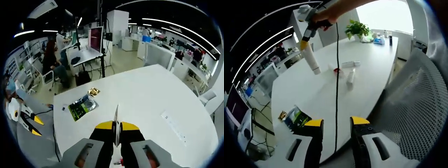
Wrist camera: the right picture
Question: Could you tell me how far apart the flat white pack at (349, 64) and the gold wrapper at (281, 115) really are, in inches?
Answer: 20.1 inches

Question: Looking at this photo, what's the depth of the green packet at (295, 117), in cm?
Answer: 27.4 centimetres

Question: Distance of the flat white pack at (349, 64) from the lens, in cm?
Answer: 45.3 centimetres

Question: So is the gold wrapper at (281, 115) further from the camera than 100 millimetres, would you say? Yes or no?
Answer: yes

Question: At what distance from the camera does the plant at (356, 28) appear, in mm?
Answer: 840 millimetres

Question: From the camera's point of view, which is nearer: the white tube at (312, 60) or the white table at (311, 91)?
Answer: the white tube

